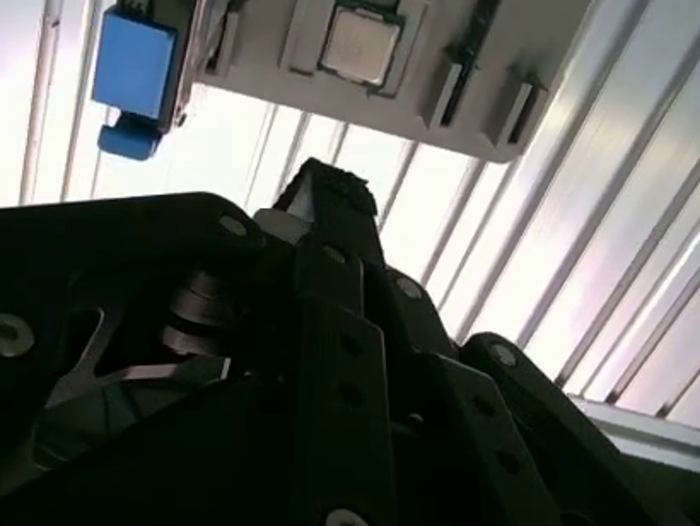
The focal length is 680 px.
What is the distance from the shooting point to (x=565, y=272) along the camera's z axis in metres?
0.42

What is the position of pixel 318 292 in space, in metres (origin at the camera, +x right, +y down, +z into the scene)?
(-0.005, 0.005, 0.112)

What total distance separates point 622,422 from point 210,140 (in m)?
0.34

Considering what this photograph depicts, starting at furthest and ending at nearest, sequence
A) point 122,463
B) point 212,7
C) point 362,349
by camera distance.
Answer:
1. point 212,7
2. point 362,349
3. point 122,463

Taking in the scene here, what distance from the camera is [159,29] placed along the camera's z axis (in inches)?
7.18

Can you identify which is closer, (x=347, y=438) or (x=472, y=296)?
(x=347, y=438)

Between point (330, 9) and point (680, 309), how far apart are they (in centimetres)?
29.1

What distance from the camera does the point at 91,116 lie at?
1.165ft

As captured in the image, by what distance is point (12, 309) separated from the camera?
0.07m

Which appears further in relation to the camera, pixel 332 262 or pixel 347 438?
pixel 332 262

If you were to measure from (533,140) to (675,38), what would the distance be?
8.4 centimetres

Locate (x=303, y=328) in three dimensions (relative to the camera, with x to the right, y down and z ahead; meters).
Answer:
(-0.007, 0.009, 0.095)

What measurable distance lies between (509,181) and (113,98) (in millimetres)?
255

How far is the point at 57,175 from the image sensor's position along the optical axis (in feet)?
1.22

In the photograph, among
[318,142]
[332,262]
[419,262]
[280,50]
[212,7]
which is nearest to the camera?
[332,262]

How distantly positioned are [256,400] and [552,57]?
1.013 feet

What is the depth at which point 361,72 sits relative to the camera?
1.100ft

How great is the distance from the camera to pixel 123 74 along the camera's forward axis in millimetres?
188

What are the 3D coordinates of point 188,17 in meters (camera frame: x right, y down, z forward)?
(-0.046, -0.069, 0.186)

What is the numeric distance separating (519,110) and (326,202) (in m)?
0.21

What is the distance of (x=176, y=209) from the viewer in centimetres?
10.9

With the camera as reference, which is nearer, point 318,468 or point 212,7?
point 318,468

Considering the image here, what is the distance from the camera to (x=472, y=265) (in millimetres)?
419
